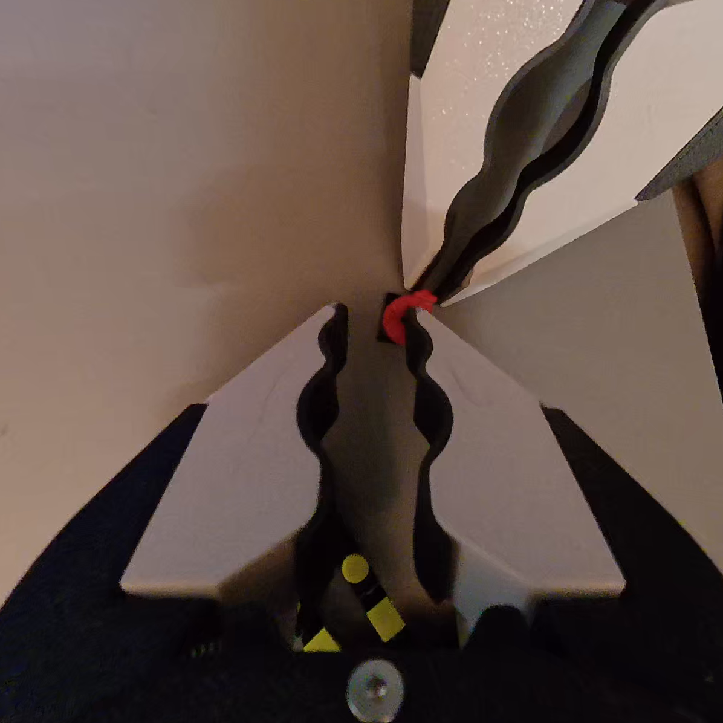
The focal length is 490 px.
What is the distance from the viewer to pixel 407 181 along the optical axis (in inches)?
5.15

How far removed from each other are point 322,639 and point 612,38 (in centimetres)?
16.8

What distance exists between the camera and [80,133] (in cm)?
14.6

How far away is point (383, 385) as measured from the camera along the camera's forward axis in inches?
6.29

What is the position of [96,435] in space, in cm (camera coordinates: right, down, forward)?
(-7.4, 2.1, 14.2)

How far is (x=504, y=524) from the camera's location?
0.07 m

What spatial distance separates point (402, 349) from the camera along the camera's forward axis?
0.16 metres

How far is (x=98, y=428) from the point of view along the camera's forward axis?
14.2 cm

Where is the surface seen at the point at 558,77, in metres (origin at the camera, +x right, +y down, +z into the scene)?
(0.075, -0.107, 0.179)

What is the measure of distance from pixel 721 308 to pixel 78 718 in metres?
0.27

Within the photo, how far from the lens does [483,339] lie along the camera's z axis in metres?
0.17

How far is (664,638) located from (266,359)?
0.09 m

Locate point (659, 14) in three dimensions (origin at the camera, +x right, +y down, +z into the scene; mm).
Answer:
(58, -68, 91)

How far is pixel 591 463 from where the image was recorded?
0.08m

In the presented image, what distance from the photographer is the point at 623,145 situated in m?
0.11

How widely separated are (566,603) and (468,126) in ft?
0.33
